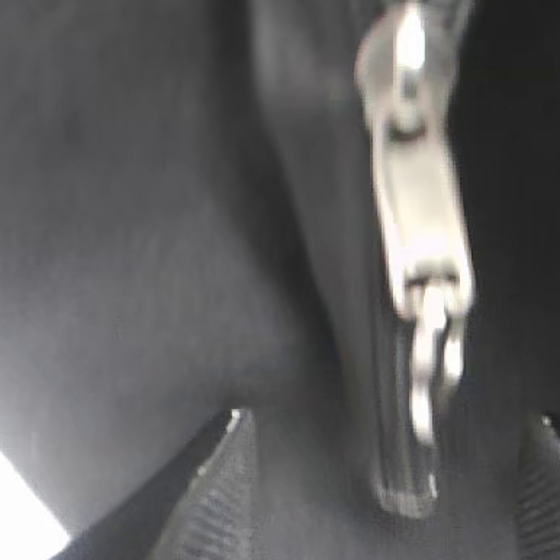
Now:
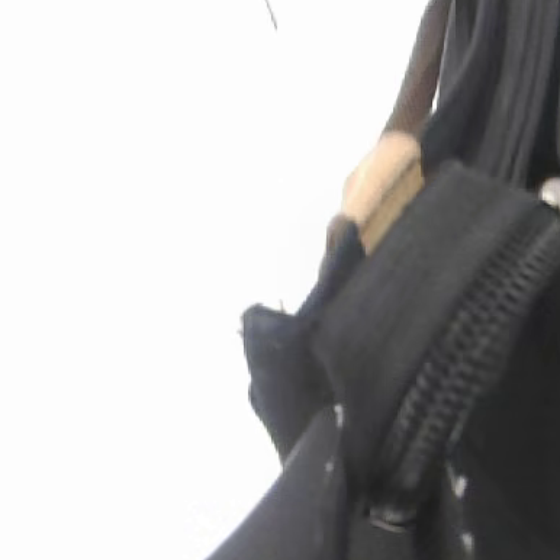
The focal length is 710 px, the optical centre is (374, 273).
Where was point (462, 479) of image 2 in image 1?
on the gripper
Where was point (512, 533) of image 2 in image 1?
on the gripper
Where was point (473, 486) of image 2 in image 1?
on the gripper
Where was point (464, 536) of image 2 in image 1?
on the gripper
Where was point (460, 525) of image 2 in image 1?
on the gripper
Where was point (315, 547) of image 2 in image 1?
on the gripper
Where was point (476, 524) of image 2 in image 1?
on the gripper
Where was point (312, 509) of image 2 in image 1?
on the gripper
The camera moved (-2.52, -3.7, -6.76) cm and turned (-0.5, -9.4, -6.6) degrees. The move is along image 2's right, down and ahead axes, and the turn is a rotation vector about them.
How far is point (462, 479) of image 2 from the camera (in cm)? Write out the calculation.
In image 1: it moves with the camera, so can't triangulate
Depth ≈ 9.2 cm
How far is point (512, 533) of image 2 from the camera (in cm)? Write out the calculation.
In image 1: it moves with the camera, so can't triangulate
Depth ≈ 8.1 cm
